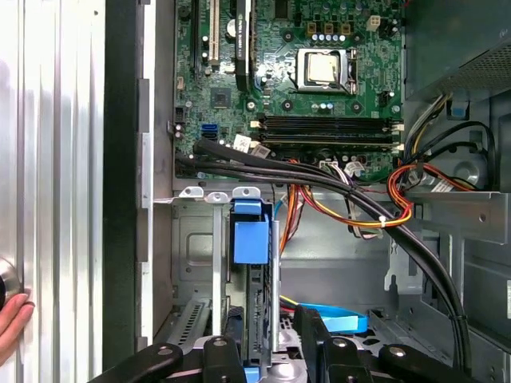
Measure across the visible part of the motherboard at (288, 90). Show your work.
Real size: about 24.3 cm
Endpoints: (175, 90), (400, 90)
Size in pixels = 400 - 175 = 225 px
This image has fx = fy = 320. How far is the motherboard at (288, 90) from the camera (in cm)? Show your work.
Distance = focal length * real size / size in pixels = 320 * 24.3 / 225 = 34.6 cm
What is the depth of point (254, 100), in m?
0.34
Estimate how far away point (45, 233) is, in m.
0.35
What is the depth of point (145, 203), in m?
0.18
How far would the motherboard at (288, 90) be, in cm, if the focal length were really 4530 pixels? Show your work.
Distance = focal length * real size / size in pixels = 4530 * 24.3 / 225 = 489.2 cm
